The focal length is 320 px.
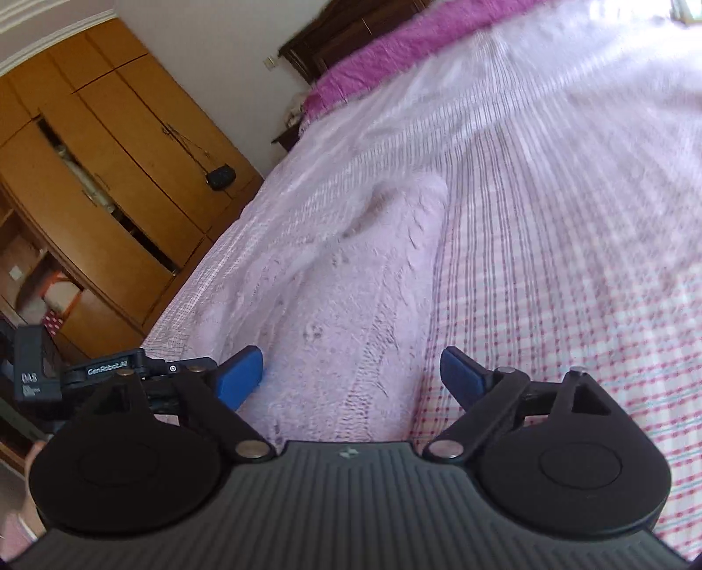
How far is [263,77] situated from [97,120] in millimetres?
1228

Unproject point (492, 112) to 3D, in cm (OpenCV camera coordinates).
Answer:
(16.5, -18.8, 32.2)

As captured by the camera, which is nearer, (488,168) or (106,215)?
(488,168)

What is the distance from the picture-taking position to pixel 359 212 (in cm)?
37.7

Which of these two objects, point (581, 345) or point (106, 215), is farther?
point (106, 215)

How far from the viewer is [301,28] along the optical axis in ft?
5.36

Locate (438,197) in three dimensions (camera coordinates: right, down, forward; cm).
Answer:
(7.0, -6.1, 24.8)

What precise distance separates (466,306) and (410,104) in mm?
580

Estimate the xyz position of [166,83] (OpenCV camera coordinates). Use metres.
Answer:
(-1.472, -1.536, 2.005)

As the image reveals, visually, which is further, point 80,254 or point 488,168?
point 80,254

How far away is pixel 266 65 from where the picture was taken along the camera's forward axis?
1.89m

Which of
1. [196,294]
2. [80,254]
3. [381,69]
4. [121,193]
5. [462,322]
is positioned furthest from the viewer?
[121,193]

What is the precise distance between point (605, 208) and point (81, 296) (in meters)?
2.20

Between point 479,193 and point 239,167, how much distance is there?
2.58 metres

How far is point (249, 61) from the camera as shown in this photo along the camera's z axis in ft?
6.18

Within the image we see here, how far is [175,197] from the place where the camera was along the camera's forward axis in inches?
78.29

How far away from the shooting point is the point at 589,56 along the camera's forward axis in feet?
0.94

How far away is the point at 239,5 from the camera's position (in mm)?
1544

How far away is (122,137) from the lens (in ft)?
5.56

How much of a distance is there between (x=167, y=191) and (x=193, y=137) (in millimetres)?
538

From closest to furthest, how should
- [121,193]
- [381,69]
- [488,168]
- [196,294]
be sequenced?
1. [488,168]
2. [196,294]
3. [381,69]
4. [121,193]

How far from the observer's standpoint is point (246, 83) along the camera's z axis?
2.02 meters

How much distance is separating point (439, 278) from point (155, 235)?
6.863 ft
